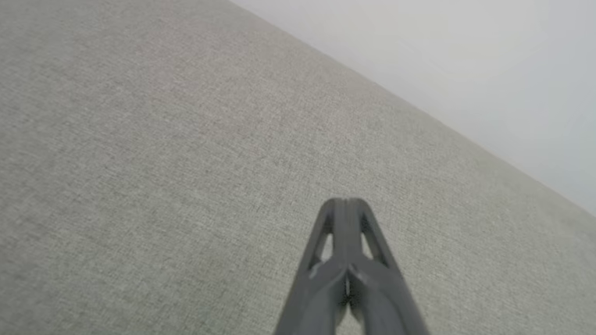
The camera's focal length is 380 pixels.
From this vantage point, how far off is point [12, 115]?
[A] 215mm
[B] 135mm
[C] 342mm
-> [A] 215mm
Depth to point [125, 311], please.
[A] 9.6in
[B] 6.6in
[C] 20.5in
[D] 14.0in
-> [B] 6.6in
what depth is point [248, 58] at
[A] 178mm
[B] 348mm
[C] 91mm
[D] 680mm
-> [B] 348mm
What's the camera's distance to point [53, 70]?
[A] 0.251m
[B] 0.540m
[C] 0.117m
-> [A] 0.251m
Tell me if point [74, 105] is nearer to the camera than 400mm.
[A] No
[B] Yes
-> [B] Yes
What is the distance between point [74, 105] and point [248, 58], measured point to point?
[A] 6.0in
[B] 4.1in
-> [A] 6.0in
